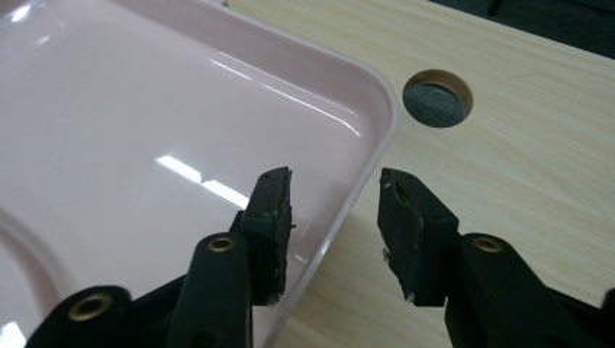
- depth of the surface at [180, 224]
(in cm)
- Close to 20cm.
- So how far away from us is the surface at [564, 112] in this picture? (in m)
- Around 0.21m.
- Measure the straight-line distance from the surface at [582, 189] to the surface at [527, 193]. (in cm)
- It comes to 3cm.
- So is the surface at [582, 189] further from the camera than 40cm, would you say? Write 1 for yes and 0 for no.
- 0
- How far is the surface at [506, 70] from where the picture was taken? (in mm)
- Its depth is about 230mm.
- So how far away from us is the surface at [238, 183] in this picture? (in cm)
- 20cm or so.
